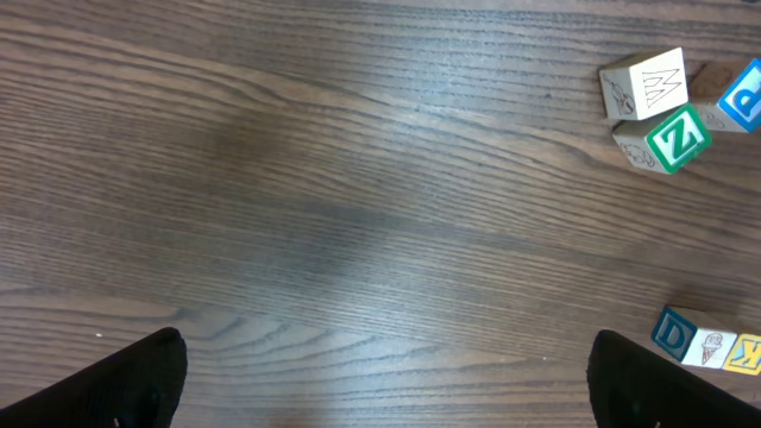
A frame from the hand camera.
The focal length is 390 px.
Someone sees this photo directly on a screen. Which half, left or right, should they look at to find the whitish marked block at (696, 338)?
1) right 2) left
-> 1) right
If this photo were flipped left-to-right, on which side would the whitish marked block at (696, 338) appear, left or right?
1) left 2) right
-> 1) left
